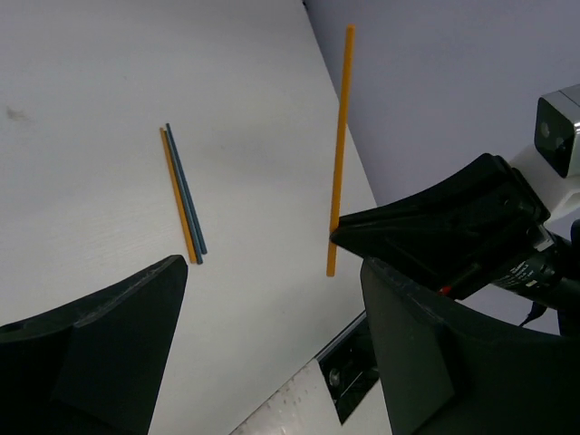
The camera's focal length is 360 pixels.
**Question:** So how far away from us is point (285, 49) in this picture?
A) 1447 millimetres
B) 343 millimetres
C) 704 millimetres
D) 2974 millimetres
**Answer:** C

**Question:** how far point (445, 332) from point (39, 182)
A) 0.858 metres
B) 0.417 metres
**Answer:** B

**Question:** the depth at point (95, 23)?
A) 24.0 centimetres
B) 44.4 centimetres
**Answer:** B

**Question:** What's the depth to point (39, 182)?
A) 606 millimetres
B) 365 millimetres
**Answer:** B

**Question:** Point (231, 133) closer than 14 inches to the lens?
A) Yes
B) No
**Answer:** B

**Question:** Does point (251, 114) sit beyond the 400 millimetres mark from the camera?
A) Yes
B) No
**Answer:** A

